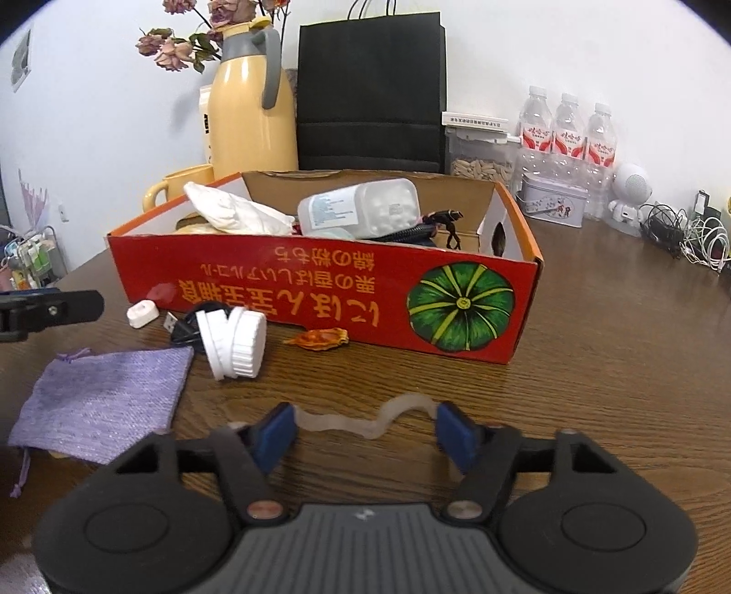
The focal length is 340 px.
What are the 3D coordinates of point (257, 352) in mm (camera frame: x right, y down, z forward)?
(-60, 12, 179)

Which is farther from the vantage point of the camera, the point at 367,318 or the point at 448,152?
the point at 448,152

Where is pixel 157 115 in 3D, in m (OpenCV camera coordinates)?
(-0.574, -0.588, 0.663)

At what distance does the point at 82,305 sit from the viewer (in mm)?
144

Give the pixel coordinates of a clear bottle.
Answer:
[360,210]

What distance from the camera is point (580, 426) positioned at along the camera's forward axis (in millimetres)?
155

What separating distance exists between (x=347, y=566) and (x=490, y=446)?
52 millimetres

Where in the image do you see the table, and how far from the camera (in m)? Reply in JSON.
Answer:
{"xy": [594, 365], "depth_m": 0.194}

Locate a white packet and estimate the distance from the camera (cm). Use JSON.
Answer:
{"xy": [238, 212], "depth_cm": 25.2}

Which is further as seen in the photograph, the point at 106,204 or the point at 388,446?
the point at 106,204

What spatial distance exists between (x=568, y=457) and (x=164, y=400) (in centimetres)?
19.0

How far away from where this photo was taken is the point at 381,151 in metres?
0.50

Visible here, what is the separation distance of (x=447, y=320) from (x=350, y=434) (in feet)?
0.27

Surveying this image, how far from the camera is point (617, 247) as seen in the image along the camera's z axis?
1.291 feet

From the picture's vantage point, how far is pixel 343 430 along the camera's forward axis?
161mm

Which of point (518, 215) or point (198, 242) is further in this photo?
point (518, 215)

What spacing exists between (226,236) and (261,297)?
0.05 meters

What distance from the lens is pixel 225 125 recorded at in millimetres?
397

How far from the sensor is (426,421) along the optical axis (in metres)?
0.16

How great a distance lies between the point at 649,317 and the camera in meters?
0.24
